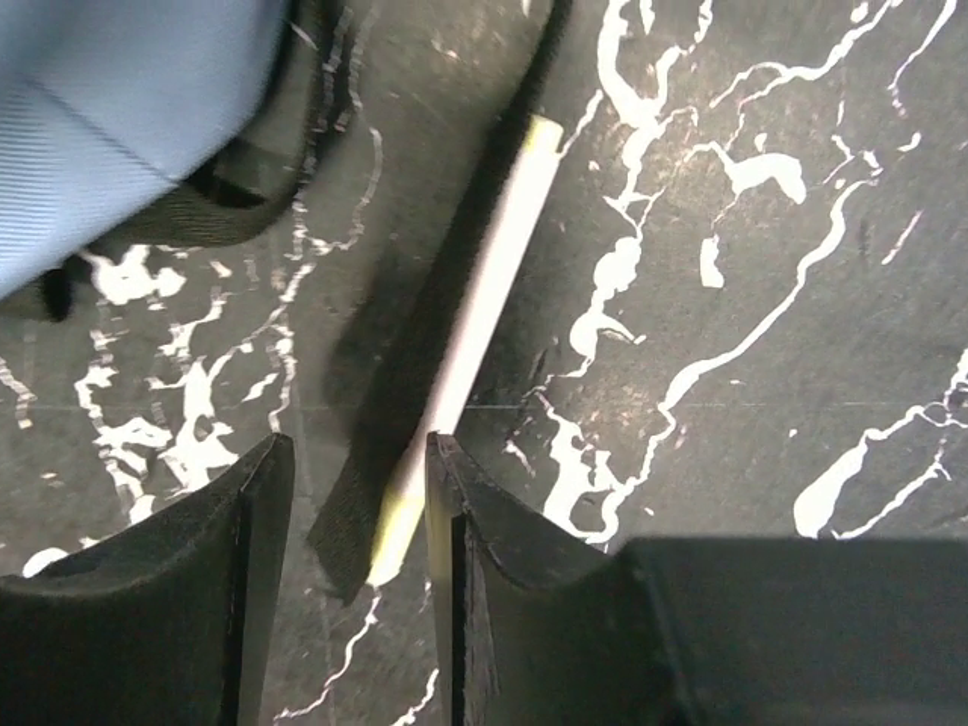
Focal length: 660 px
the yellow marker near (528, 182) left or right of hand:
Right
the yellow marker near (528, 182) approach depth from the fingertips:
40mm
